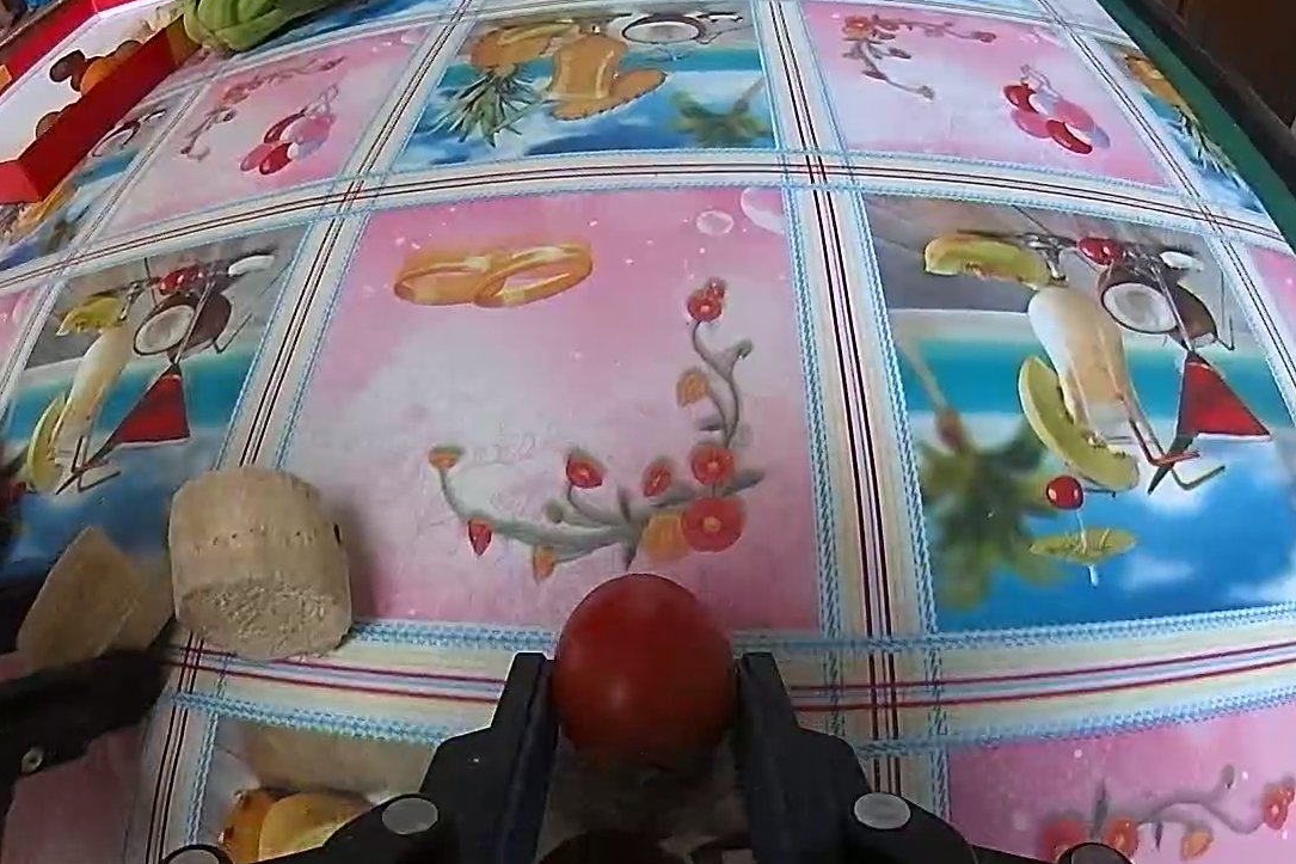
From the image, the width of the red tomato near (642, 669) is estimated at 1.1 inches.
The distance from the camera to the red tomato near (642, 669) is 4.1 inches.
